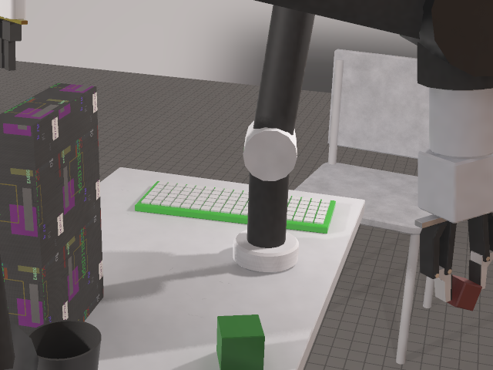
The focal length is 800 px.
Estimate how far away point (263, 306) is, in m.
1.178
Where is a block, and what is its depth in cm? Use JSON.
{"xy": [464, 293], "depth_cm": 76.6}
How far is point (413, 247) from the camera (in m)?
2.309
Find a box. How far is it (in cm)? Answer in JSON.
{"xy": [51, 206], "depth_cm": 97.2}
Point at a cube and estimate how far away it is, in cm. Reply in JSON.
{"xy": [240, 342], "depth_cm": 100.0}
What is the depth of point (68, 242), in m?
1.035
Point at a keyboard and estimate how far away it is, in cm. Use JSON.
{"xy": [230, 206], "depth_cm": 148.5}
